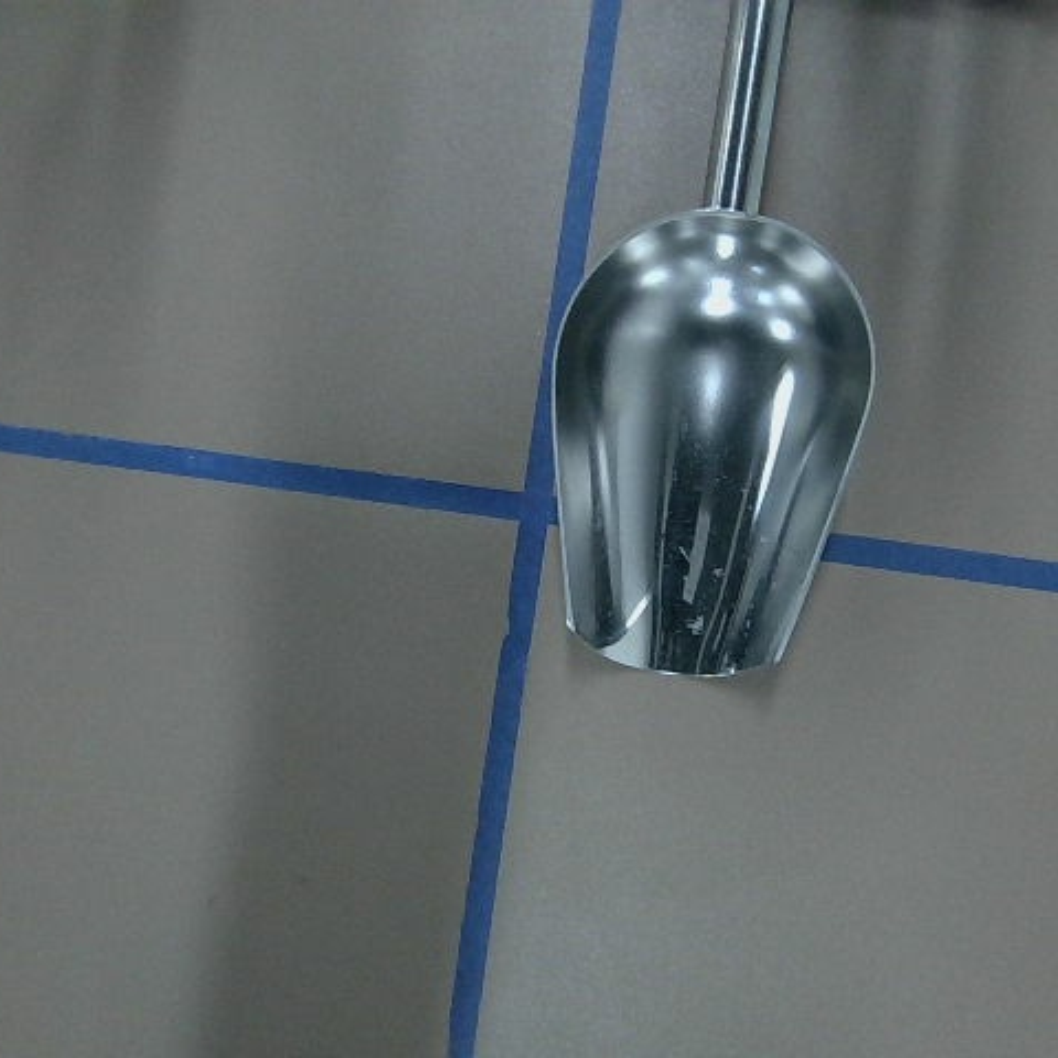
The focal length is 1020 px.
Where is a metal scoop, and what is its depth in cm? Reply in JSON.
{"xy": [708, 472], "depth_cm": 31.7}
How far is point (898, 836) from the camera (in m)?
0.341
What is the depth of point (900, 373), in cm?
34.8
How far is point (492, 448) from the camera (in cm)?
35.5
